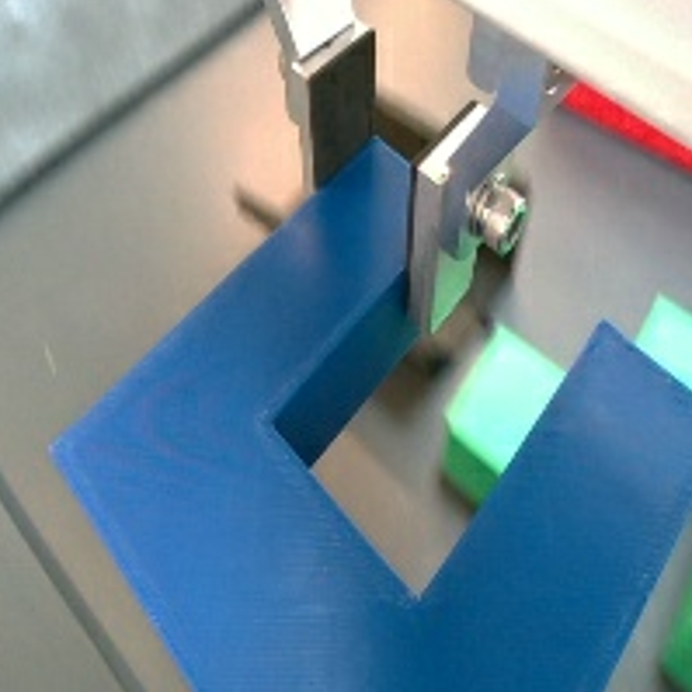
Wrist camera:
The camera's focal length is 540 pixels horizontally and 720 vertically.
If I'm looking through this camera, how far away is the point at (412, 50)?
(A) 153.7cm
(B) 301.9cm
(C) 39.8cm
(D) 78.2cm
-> (C)
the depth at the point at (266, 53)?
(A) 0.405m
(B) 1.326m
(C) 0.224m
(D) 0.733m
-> (A)
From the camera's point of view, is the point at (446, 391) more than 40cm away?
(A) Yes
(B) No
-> (B)
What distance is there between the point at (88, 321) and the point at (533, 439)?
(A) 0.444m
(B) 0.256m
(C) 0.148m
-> (B)
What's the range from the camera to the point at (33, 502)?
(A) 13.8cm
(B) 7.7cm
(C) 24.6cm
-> (C)
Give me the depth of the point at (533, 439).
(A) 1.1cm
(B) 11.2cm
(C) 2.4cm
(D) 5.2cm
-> (B)
